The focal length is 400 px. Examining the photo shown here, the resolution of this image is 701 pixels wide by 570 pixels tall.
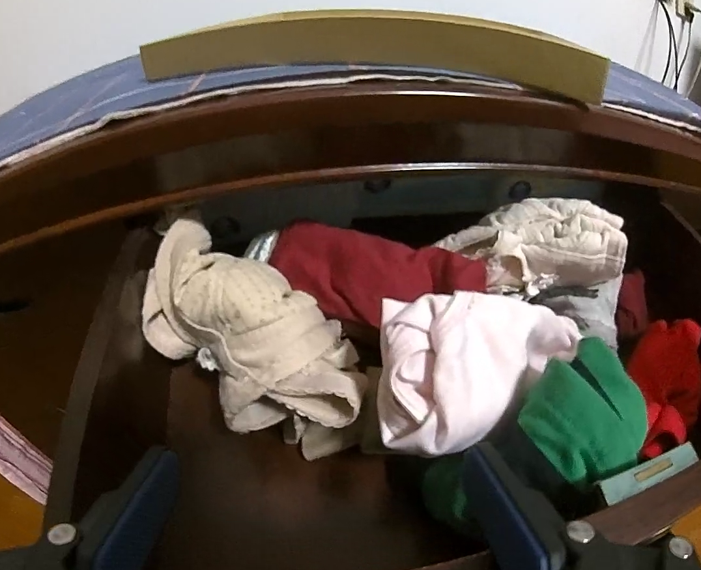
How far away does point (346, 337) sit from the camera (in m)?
0.212

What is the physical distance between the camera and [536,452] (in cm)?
11.0

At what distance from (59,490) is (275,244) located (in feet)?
0.564

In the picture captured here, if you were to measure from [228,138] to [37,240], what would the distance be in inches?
4.97

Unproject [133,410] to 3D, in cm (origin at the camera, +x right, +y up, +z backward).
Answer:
(-9.2, -5.1, -14.4)

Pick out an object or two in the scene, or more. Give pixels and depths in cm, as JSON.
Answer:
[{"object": "blue cloth", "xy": [3, 139], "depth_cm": 18.9}, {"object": "flat tan box", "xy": [368, 51], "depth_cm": 17.8}, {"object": "dark wooden drawer", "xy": [225, 516], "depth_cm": 14.1}]

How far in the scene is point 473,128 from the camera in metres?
0.179

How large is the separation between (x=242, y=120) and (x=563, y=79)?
0.161 meters

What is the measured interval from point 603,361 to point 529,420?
34 mm

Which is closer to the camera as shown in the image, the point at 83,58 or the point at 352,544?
the point at 352,544

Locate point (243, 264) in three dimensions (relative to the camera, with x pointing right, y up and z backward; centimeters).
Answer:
(-4.9, 1.0, -17.8)

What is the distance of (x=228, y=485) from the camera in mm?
153

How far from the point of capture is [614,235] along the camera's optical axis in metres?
0.186

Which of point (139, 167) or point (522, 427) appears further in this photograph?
point (139, 167)

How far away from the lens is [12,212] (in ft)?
0.514

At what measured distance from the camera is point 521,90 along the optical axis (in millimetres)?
175

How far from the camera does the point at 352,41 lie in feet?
0.575

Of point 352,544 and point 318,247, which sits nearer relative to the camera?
point 352,544
